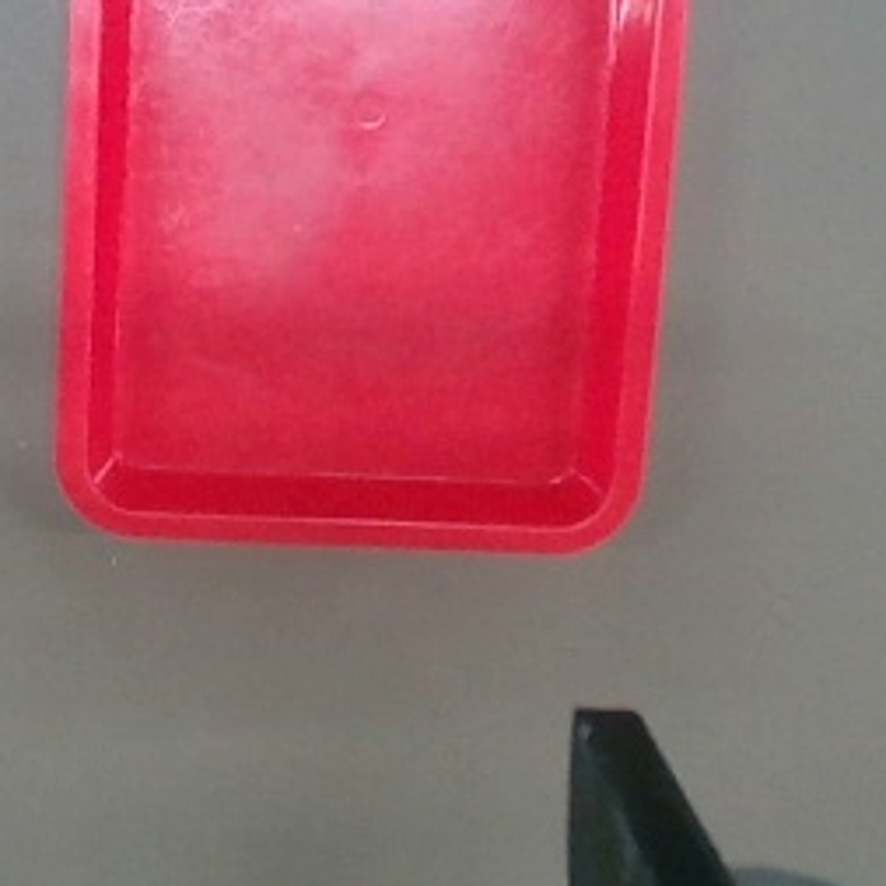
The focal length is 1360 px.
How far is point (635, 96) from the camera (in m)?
0.60
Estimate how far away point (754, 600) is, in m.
0.65
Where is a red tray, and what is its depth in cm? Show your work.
Location: (379, 19)
Endpoints: (67, 151), (669, 179)
Size in the image = sqrt((669 - 67)^2 + (179 - 151)^2) = 603 px
Real size: about 26.1 cm
Depth = focal length * real size / size in the image = 1360 * 26.1 / 603 = 58.9 cm
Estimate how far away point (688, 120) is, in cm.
61.8
